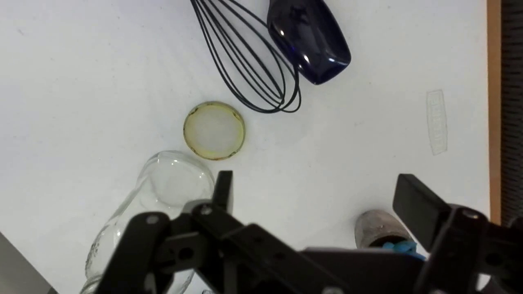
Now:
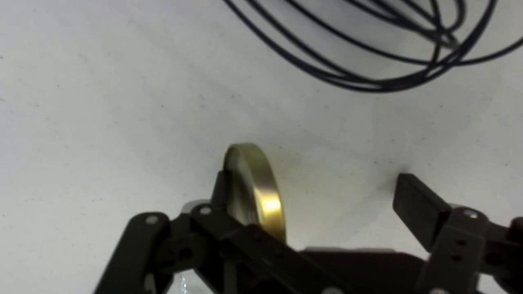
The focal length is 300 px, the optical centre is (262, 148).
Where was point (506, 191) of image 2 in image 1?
[313, 177]
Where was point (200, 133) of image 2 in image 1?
[186, 105]
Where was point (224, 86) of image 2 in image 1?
[205, 88]
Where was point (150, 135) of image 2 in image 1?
[162, 98]
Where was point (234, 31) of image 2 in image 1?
[217, 68]
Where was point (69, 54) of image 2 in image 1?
[144, 51]
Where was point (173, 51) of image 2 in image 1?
[189, 67]
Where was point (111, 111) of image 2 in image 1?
[149, 81]
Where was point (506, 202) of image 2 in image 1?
[313, 183]
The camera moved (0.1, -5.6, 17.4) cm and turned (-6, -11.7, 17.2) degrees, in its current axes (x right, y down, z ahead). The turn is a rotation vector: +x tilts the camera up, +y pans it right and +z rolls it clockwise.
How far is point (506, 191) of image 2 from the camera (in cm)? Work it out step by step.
Match in image 1: (313, 177)
Lens distortion: small
With the camera's turn undone = (313, 177) rotated by (6, 11.7, -17.2) degrees = (380, 120)
Shift in x = 380 − 506 = -126 px
Pixels from centre = 380 − 262 = 118 px
Depth = (focal length × move right − pixels from centre × move ahead) / shift = (300 × 0.1 − 118 × 17.4) / (-126) = (30 − 2053.2) / (-126) = -2023.2 / (-126) = 16.1 cm
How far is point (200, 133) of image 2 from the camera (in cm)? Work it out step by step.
Match in image 1: (186, 105)
Lens distortion: small
With the camera's turn undone = (186, 105) rotated by (6, 11.7, -17.2) degrees = (234, 90)
Shift in y = 90 − 133 = -43 px
Pixels from centre = 90 − 148 = -58 px
Depth = (focal length × move down − pixels from centre × move ahead) / shift = (300 × (-5.6) − (-58) × 17.4) / (-43) = (-1680 − (-1009.2)) / (-43) = -670.8 / (-43) = 15.6 cm
